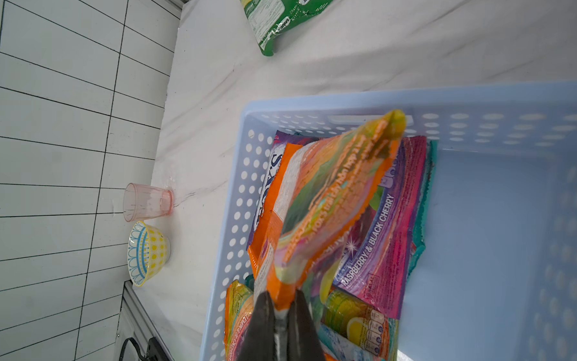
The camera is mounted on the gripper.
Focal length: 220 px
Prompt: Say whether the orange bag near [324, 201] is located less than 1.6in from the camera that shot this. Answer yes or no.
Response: no

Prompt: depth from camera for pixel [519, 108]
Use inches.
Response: 4.5

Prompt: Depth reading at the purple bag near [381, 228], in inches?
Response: 6.9

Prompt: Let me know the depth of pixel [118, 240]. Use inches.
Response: 21.9

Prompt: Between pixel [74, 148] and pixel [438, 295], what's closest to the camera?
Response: pixel [438, 295]

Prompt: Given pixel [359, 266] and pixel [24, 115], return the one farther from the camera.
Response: pixel [24, 115]

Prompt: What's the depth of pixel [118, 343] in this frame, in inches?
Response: 22.9

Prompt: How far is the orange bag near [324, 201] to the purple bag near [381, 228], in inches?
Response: 4.6

